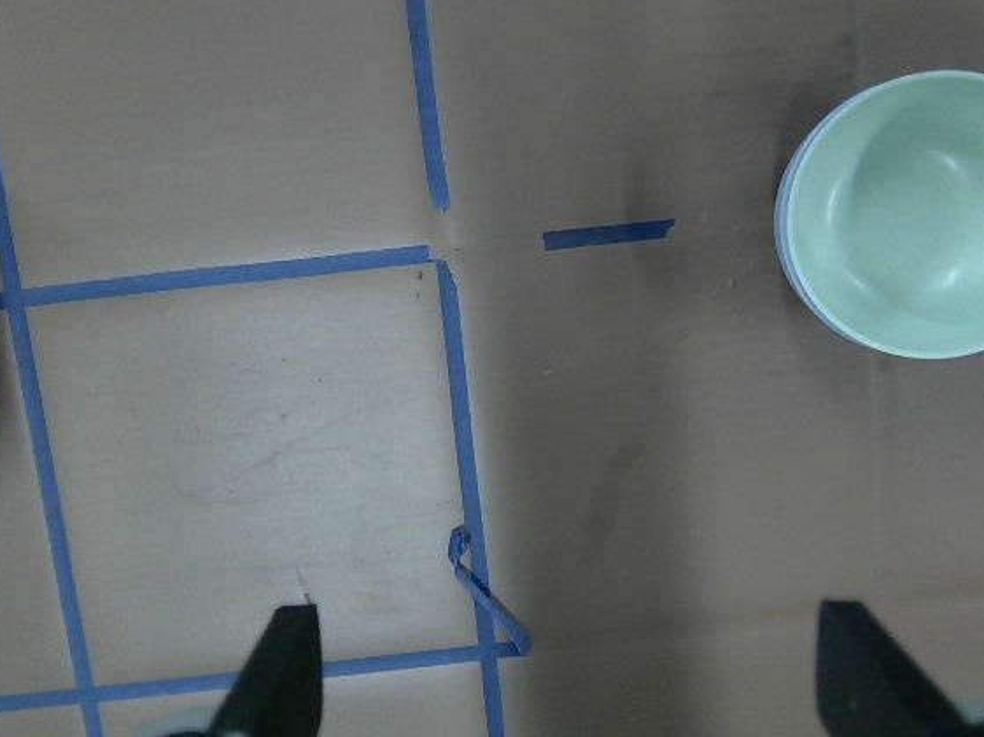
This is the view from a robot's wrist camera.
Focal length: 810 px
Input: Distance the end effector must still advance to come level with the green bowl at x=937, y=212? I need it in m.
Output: 0.290 m
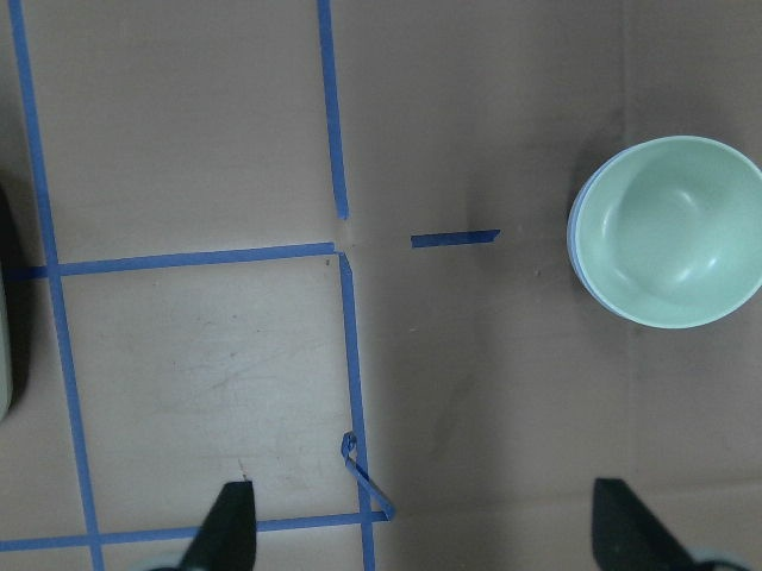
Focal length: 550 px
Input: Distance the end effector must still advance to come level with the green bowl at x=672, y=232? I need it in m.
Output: 0.295 m
